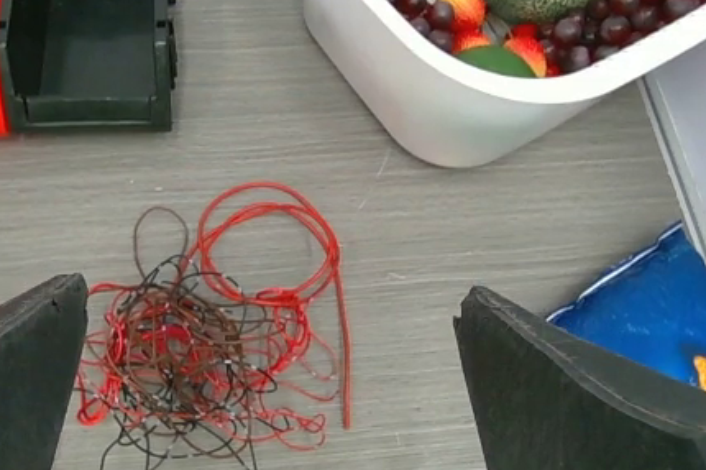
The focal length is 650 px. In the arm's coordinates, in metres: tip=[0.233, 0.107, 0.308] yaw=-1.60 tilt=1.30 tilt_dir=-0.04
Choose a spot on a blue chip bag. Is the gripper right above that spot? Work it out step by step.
Blue chip bag: pixel (659, 308)
Where the gripper would land: (260, 437)
Gap right in the image ≈ 0.274 m
Gap up in the image ≈ 0.082 m
Image right, in the arm's axes = (cos(yaw), sin(yaw)) = (cos(-1.60), sin(-1.60)) = (-0.029, -1.000)
Image up, in the arm's axes = (-sin(yaw), cos(yaw)) = (1.000, -0.029)
Move = gap right × image right + gap up × image up = 0.274 × (-0.029, -1.000) + 0.082 × (1.000, -0.029) = (0.074, -0.276) m
New position = tip + move = (0.233, 0.107) + (0.074, -0.276) = (0.307, -0.169) m
Length of the move = √(0.074² + (-0.276)²) = 0.286 m
Lined up (within 0.02 m)? 0.286 ≥ 0.02, so no
